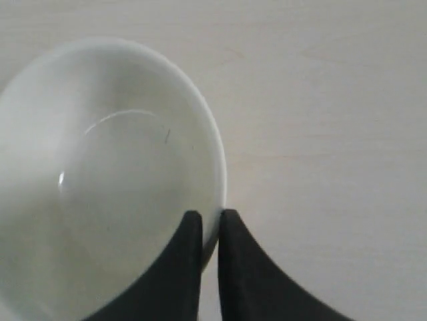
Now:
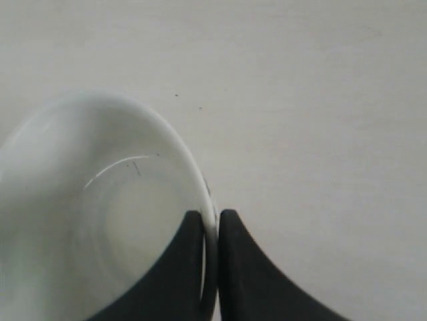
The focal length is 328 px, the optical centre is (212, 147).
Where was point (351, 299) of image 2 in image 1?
out of view
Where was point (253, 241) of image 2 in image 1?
on the gripper
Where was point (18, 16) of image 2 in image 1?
out of view
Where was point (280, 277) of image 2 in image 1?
on the gripper
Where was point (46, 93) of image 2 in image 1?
out of view
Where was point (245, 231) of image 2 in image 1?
on the gripper
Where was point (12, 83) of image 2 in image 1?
out of view
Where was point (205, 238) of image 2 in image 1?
on the gripper
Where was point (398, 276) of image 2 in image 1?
out of view
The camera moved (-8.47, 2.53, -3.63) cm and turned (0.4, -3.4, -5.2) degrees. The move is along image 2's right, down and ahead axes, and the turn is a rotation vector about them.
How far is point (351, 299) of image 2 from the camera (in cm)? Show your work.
Match in image 1: out of view, so can't triangulate
Depth ≈ 19.7 cm
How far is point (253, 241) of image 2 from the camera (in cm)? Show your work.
Match in image 1: it moves with the camera, so can't triangulate
Depth ≈ 9.3 cm
